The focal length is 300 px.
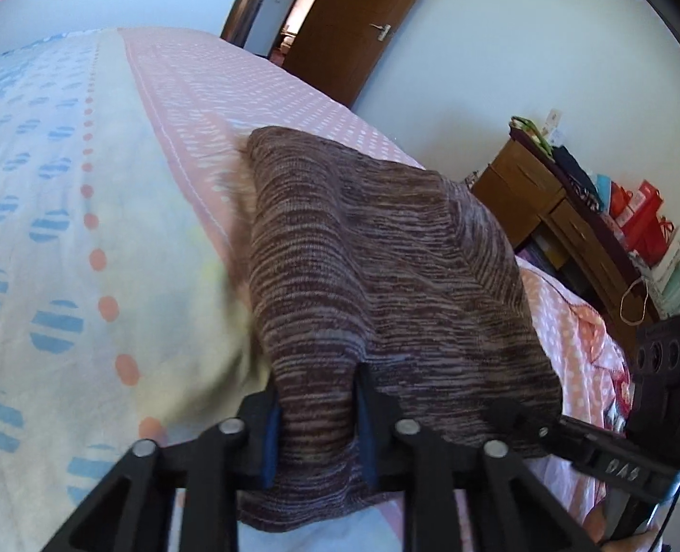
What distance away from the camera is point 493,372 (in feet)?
0.494

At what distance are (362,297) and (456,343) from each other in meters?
0.065

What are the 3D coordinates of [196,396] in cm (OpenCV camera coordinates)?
(-5.8, 4.9, 10.2)

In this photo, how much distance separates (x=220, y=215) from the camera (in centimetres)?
17.2

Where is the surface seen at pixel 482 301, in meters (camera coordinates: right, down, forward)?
(0.097, 0.016, 0.182)

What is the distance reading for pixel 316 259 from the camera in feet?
0.389

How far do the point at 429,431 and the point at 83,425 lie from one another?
0.407 feet

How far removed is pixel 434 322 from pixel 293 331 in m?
0.088

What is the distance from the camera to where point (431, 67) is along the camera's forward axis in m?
1.567

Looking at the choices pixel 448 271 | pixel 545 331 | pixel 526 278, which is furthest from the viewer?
pixel 526 278

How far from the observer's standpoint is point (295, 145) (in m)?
0.177

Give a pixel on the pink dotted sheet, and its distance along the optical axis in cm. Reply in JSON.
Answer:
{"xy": [243, 96], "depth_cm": 32.7}

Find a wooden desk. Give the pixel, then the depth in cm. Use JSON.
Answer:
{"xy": [535, 210], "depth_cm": 100.0}

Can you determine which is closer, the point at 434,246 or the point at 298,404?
the point at 298,404

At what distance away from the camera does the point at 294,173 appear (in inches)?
5.88

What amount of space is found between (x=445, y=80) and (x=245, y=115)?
187.6 cm

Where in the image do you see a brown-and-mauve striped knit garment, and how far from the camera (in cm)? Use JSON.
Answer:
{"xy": [367, 258], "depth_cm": 16.6}

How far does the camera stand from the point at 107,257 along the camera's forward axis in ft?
0.384

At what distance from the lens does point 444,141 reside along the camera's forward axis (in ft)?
5.622

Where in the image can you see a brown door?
[353, 33]

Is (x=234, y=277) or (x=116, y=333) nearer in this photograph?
(x=116, y=333)
